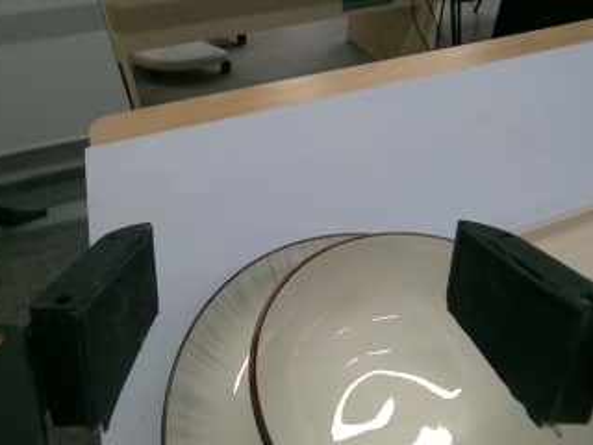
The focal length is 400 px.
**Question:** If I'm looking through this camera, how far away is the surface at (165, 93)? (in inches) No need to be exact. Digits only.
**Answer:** 65

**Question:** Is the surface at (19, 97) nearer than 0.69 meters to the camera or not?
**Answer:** No.

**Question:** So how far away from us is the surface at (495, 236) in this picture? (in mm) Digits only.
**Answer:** 93

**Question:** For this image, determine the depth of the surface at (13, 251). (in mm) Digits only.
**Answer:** 1011

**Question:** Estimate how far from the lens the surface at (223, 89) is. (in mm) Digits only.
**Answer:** 1685

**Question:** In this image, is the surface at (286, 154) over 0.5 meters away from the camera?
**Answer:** No.

